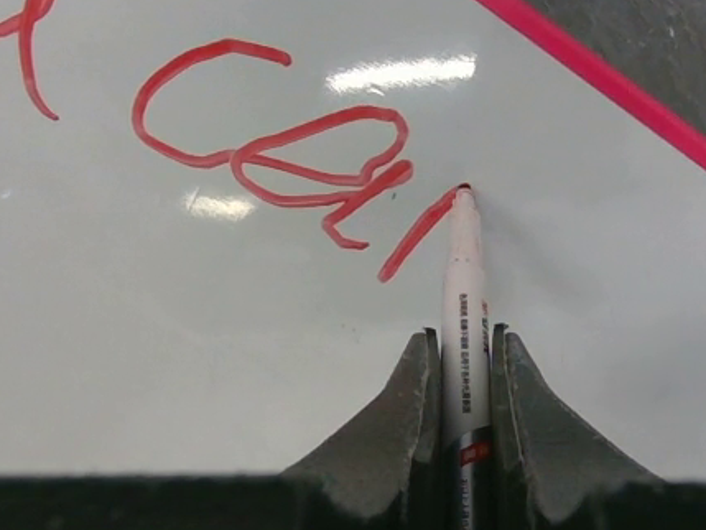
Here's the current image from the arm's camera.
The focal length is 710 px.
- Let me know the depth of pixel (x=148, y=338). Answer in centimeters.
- About 23.3 centimeters.
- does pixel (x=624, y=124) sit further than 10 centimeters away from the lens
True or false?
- True.
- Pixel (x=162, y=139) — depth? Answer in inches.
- About 7.8 inches.
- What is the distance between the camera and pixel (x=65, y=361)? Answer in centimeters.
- About 24.6 centimeters.
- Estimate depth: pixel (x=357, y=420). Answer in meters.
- About 0.094 meters.
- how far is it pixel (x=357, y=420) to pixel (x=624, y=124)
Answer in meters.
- About 0.110 meters.
